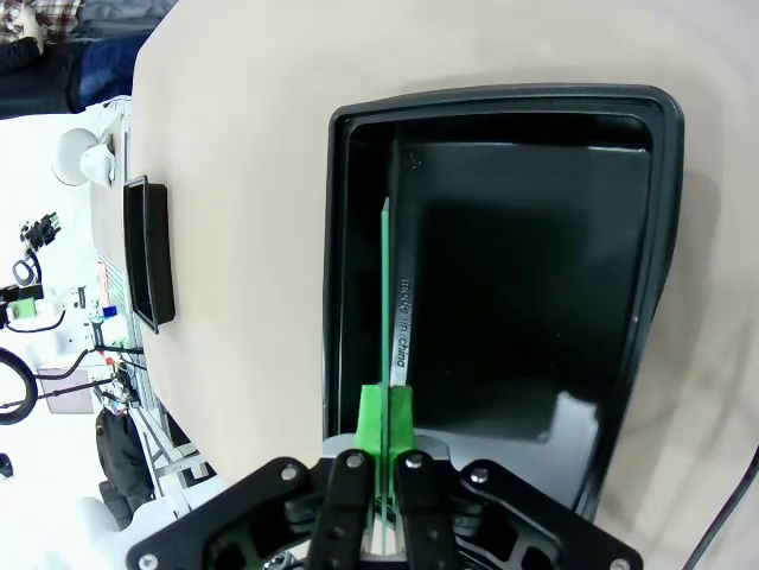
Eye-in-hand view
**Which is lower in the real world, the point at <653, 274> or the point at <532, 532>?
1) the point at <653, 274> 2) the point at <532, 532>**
1

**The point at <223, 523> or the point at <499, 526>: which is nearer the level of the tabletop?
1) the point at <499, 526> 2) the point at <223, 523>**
1

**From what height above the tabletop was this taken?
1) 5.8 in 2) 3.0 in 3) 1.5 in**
1

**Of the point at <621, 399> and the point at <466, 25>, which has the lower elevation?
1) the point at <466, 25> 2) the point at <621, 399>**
1

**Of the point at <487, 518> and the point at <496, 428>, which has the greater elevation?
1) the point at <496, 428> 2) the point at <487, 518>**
2

